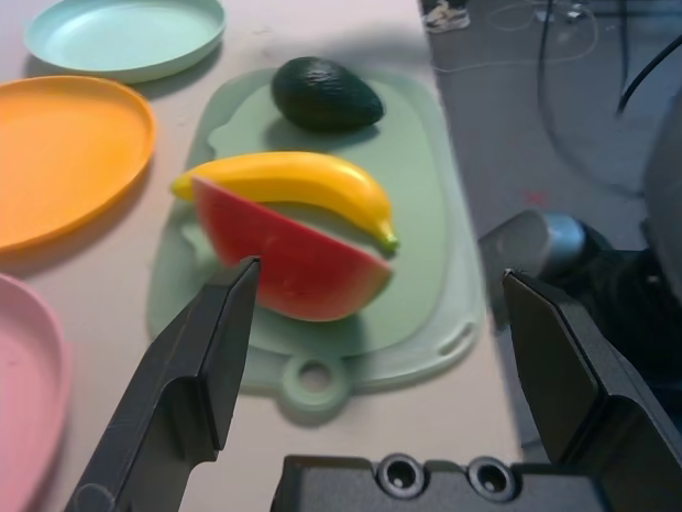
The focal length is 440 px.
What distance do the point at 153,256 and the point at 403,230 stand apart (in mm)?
163

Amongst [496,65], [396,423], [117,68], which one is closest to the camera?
[396,423]

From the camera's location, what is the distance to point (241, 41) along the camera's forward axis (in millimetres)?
452

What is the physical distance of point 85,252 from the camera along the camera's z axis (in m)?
0.279

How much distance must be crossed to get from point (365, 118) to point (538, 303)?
0.892 ft

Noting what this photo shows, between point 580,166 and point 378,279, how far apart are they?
1.656 meters

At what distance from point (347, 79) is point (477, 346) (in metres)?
0.223

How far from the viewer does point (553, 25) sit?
2.226 meters

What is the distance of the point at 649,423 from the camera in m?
0.072

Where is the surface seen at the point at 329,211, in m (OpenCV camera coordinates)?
(-0.008, -0.030, 0.293)

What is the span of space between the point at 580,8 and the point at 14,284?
2906 millimetres

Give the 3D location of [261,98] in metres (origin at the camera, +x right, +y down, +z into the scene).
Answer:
(-0.071, -0.140, 0.386)

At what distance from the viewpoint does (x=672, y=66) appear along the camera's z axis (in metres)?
1.942

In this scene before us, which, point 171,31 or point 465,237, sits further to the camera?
point 171,31

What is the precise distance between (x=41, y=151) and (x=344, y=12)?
0.344 meters

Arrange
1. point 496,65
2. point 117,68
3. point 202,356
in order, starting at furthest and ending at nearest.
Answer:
point 496,65 > point 117,68 > point 202,356

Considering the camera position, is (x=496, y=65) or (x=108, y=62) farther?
(x=496, y=65)

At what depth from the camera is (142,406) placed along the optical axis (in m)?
0.072

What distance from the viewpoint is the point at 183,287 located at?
0.258 meters

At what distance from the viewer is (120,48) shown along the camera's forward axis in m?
0.435

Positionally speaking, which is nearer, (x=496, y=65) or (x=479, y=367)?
(x=479, y=367)

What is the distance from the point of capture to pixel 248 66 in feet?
1.382

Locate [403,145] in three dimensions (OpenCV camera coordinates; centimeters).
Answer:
(5.0, -8.8, 34.7)
